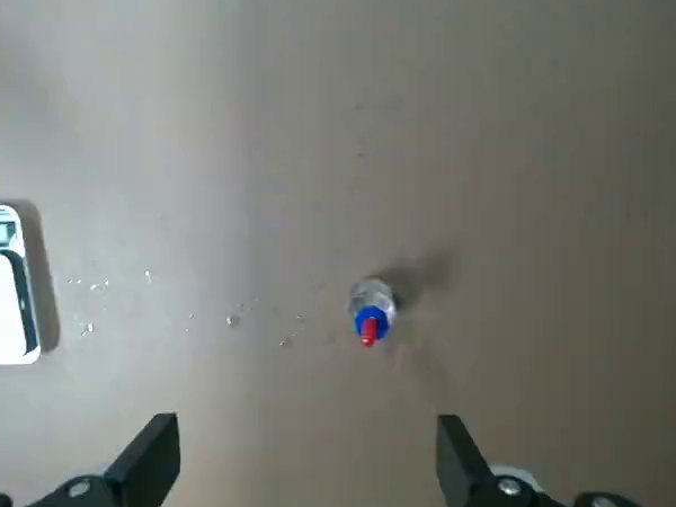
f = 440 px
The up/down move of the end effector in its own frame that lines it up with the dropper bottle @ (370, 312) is 2.5 cm down.
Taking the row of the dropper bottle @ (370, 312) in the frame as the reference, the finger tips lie below it.
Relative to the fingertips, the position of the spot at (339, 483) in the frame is lower.
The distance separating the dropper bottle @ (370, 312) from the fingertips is 29.0 cm.
